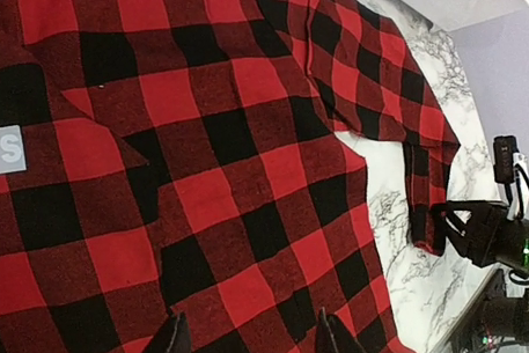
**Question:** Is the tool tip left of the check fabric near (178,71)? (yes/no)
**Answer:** No

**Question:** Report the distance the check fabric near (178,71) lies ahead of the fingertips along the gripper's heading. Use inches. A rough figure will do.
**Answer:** 8

